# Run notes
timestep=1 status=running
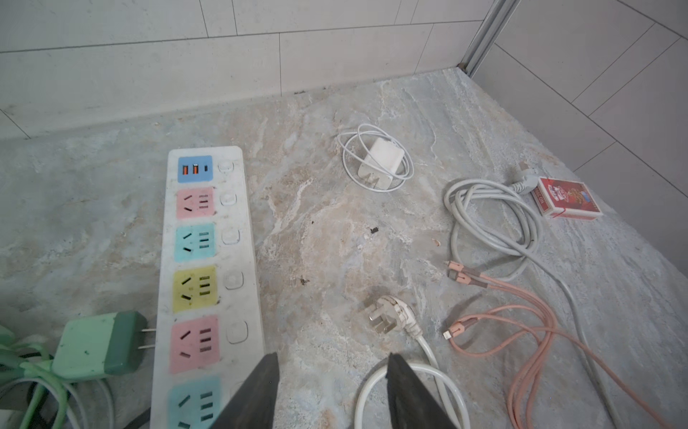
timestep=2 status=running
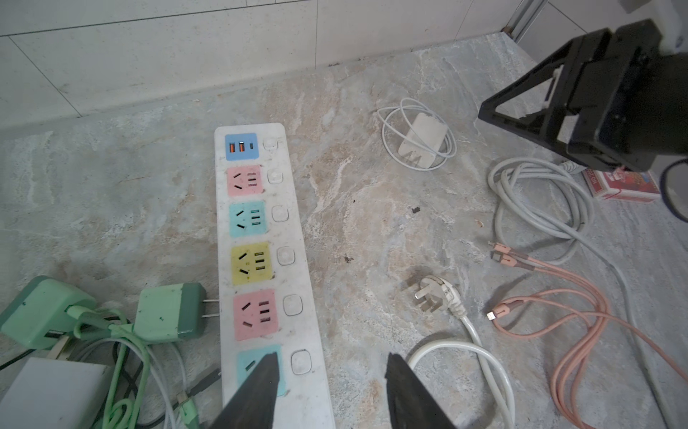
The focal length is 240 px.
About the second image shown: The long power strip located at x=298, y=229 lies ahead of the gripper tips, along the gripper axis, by 14.8 centimetres.
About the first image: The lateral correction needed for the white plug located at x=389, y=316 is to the right.
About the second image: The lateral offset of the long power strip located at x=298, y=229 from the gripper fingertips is 3.1 centimetres left.
